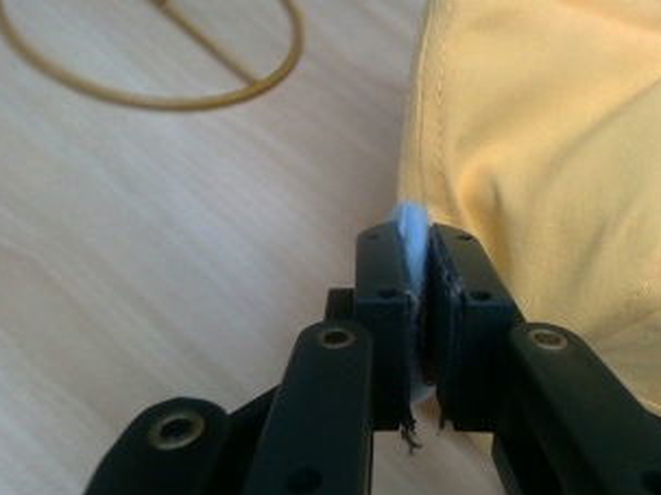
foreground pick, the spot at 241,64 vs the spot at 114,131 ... The spot at 114,131
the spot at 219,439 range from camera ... 58 millimetres
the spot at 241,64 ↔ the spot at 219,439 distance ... 249 millimetres
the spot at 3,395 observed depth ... 161 millimetres
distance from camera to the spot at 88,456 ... 158 millimetres
